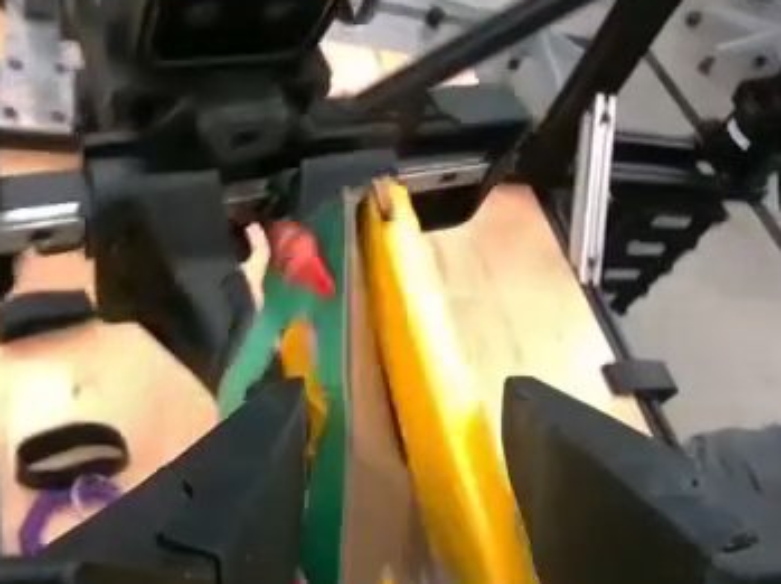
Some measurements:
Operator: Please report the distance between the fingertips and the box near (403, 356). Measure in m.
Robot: about 0.007 meters
